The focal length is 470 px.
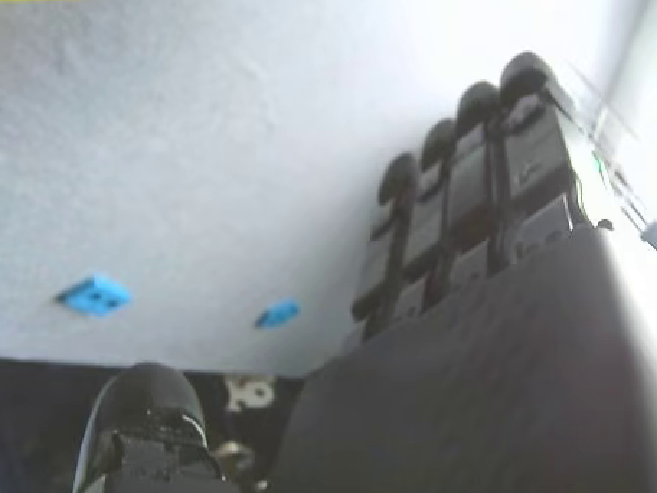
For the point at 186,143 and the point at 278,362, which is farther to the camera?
the point at 278,362

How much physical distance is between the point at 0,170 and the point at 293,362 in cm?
60.0

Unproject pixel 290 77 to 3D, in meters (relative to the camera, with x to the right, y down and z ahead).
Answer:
(-0.022, -0.098, 0.281)

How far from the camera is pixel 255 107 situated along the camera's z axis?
28.8cm

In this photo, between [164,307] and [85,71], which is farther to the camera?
[164,307]

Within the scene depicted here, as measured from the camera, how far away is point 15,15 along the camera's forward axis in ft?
0.637

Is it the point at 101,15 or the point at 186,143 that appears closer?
the point at 101,15

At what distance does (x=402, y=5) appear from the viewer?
273 millimetres

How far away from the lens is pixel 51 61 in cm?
21.5

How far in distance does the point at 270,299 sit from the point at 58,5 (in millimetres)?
373

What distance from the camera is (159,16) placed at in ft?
0.717

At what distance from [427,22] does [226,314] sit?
354 mm

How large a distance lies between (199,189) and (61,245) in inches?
3.39

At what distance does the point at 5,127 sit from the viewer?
0.759 ft

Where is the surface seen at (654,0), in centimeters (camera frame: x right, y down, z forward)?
(28.9, -22.0, 38.0)

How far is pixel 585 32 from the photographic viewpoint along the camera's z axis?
0.381 m

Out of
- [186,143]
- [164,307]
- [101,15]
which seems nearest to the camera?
[101,15]

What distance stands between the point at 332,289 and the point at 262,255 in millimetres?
176

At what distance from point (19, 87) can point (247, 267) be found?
0.257 m

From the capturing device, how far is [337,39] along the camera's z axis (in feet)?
0.896

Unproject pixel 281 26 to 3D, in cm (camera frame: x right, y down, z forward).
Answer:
(-2.4, -11.4, 25.0)

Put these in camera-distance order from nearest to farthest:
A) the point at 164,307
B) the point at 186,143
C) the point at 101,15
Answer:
the point at 101,15
the point at 186,143
the point at 164,307

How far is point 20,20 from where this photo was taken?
0.645 feet
